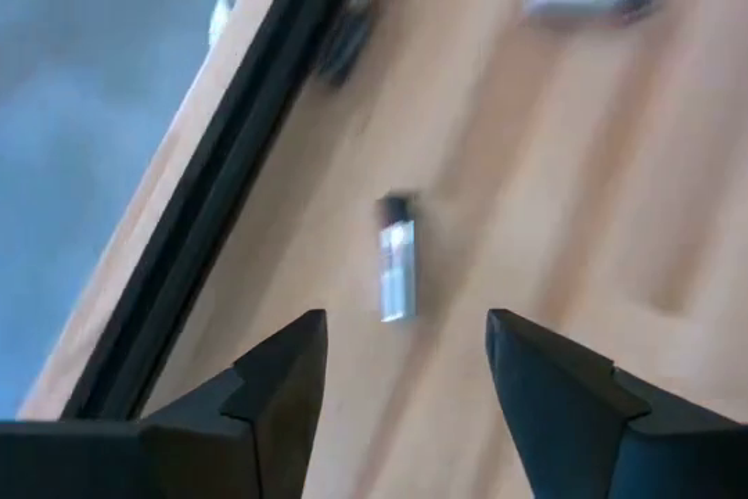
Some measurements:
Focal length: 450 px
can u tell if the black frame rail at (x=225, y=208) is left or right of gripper left
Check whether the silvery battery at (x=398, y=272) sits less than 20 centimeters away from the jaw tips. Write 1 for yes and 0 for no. 1
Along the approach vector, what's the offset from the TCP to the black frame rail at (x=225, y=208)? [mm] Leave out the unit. 70
